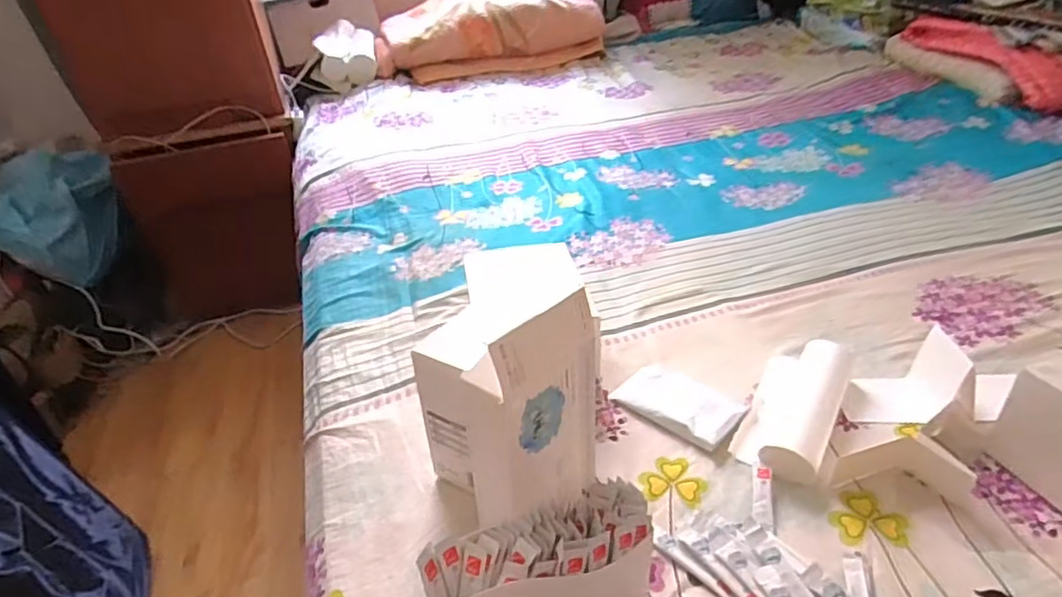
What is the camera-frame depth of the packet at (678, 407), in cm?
69.1
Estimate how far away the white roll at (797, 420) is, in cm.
66.0
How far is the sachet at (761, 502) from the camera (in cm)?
57.3
